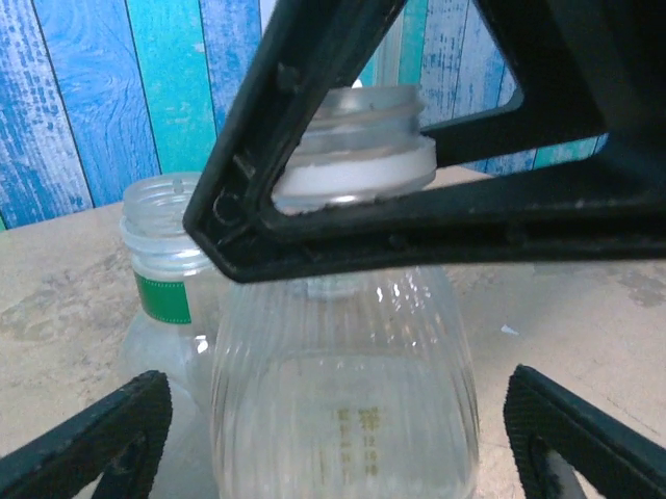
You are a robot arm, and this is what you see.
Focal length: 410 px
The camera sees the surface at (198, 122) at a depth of 58.8 centimetres.
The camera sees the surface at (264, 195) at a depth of 6.0 centimetres.
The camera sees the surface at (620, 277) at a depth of 39.5 centimetres.
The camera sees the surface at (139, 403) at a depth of 8.2 centimetres.
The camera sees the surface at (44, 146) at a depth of 46.9 centimetres.
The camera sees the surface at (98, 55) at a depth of 47.7 centimetres.
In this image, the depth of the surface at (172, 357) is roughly 15.0 centimetres.
